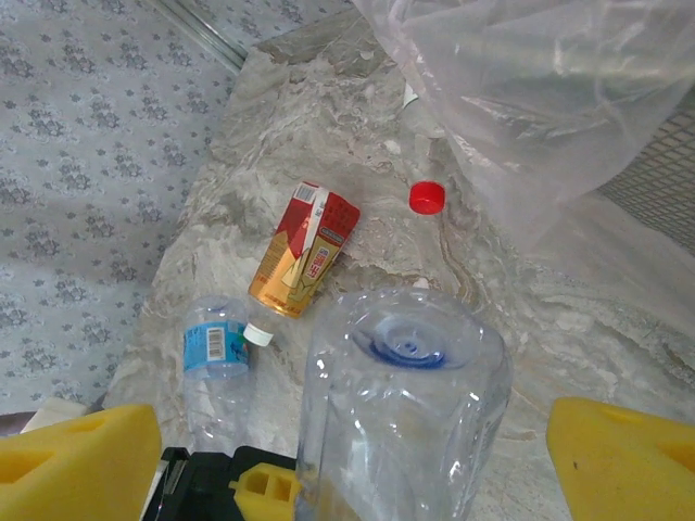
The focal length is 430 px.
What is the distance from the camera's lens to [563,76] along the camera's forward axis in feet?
0.206

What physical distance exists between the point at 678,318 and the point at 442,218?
31.3cm

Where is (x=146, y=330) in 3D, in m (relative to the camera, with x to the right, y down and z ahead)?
(-0.331, 0.114, 0.689)

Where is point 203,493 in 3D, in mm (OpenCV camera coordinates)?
(-67, 108, 195)

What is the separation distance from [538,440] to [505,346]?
0.068 m

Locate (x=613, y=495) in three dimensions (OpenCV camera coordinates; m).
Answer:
(0.045, 0.040, 0.072)

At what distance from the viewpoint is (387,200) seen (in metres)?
0.462

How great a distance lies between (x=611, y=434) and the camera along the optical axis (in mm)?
72

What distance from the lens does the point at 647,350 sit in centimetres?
27.5

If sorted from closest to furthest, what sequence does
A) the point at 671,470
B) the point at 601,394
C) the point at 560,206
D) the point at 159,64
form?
the point at 671,470 < the point at 560,206 < the point at 601,394 < the point at 159,64

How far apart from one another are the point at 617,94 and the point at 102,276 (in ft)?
2.669

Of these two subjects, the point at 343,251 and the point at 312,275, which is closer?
the point at 312,275

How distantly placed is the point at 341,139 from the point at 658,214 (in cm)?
49.6

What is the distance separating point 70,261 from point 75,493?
0.746 m

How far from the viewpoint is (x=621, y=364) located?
28.1 centimetres

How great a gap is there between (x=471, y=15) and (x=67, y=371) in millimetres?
832

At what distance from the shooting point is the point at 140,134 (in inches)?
29.37

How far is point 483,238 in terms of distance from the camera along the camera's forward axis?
37.6cm

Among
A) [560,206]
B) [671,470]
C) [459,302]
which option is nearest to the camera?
[671,470]

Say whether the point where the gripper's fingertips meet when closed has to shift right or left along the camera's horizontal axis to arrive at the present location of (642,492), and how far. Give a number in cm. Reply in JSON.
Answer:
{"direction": "right", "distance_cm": 4.4}

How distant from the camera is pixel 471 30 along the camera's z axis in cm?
7.5

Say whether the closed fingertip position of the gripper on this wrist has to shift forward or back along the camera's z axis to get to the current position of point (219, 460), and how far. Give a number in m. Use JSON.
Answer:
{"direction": "forward", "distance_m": 0.113}

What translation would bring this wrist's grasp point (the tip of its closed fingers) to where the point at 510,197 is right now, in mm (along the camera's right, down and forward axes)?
(39, -51, 11)

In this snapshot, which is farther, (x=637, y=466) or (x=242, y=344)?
(x=242, y=344)

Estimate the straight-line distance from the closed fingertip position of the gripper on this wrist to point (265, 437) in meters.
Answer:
0.399

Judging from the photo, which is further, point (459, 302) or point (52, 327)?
point (52, 327)

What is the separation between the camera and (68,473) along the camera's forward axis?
66mm
